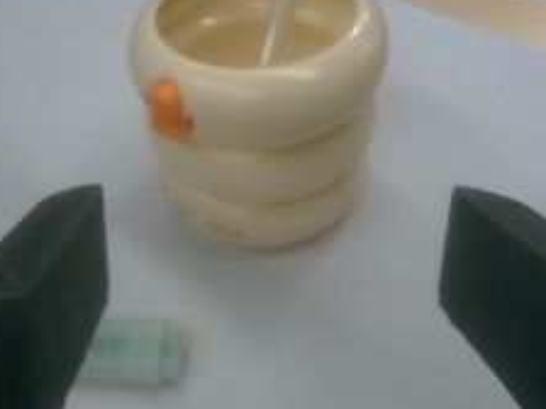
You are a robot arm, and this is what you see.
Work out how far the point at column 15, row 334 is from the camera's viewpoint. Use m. 0.063
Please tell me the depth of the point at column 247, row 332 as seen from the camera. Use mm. 228
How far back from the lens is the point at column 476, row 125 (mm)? 303
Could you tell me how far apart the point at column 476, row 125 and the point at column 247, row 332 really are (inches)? 6.9
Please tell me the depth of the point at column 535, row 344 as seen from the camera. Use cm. 7.9
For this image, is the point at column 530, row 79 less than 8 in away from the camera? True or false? False.
